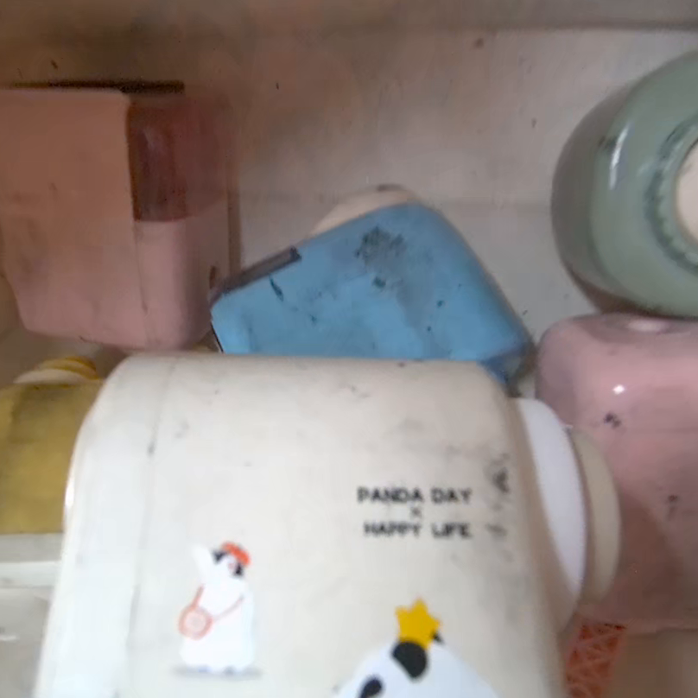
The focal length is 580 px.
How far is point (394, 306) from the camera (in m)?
0.163
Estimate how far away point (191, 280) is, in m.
0.194
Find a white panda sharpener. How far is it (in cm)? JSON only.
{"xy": [320, 605], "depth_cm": 7.2}
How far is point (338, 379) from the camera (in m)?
0.089
